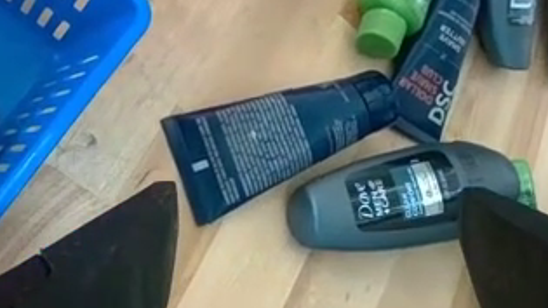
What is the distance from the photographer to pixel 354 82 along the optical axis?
0.833 ft

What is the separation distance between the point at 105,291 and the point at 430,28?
0.835ft

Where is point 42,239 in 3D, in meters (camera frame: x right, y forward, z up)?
(-0.082, 0.201, -0.030)

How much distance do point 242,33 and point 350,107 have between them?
2.32 inches

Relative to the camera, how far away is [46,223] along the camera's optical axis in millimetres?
202

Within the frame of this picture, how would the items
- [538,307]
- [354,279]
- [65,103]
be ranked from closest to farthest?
[538,307]
[65,103]
[354,279]

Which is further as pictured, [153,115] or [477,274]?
[153,115]

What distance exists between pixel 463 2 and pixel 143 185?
0.20 meters

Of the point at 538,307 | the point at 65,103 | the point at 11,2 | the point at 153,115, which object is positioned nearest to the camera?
the point at 538,307

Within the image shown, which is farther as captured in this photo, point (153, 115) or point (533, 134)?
point (533, 134)

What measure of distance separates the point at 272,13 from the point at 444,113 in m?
0.11

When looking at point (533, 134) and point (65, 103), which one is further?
point (533, 134)

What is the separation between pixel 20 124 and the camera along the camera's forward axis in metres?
0.18

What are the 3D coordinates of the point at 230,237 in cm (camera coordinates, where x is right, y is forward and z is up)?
(-1.8, 23.9, -3.4)

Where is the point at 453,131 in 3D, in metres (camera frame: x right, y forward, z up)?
(0.101, 0.319, 0.013)

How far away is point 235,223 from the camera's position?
9.50 inches

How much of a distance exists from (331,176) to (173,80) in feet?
0.26

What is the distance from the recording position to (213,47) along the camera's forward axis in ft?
0.80

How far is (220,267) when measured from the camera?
235mm

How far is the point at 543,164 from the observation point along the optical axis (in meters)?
0.36

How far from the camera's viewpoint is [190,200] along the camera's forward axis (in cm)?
23.0

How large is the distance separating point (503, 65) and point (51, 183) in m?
0.26

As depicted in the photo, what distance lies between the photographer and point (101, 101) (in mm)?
217
